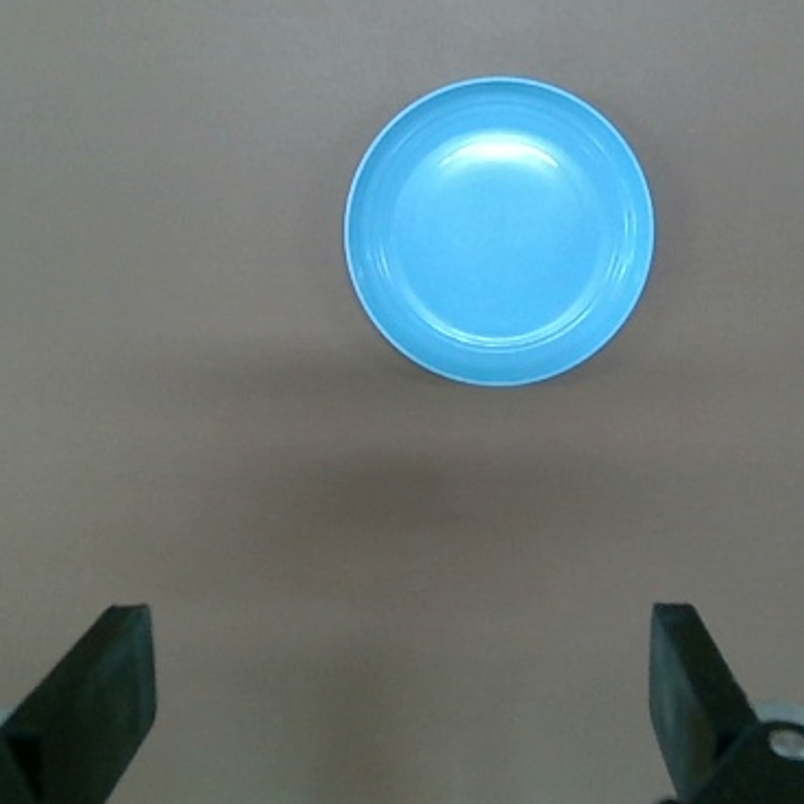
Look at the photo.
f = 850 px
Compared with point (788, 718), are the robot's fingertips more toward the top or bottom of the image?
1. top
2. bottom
1

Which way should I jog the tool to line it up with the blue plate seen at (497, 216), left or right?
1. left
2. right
2

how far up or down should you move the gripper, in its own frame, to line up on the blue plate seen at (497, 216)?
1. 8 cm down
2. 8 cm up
2

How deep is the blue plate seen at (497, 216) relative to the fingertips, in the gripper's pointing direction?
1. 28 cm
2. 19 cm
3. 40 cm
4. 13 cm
3

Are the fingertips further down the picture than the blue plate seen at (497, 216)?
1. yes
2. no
1

